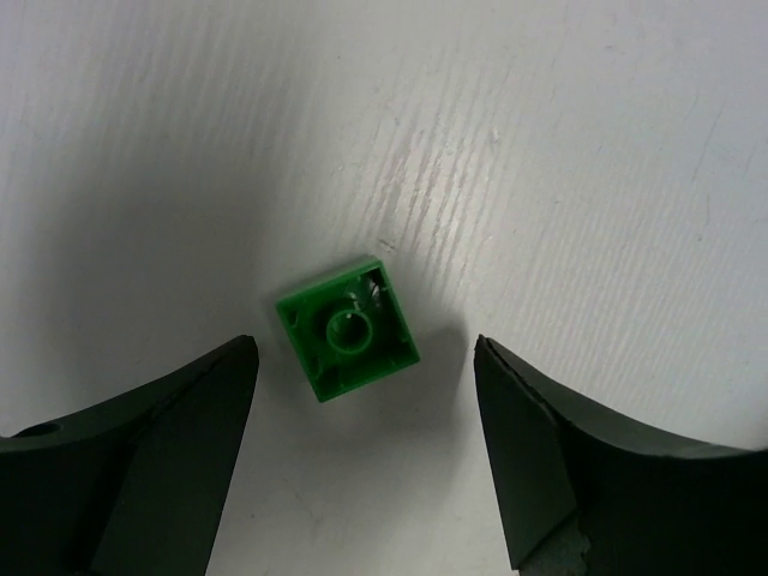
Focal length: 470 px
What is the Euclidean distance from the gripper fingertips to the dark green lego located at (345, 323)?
18 millimeters
